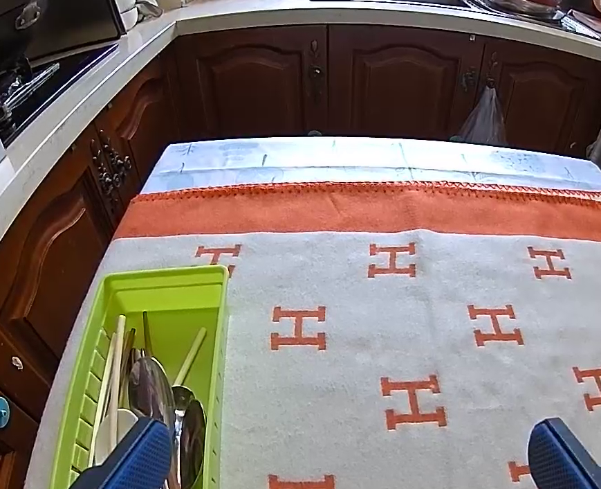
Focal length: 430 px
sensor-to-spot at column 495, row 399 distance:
289 millimetres.
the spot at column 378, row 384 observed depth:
308 millimetres.
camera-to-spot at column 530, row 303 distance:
357 millimetres.
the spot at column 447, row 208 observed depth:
457 millimetres.
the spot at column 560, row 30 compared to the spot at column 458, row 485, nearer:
The spot at column 458, row 485.
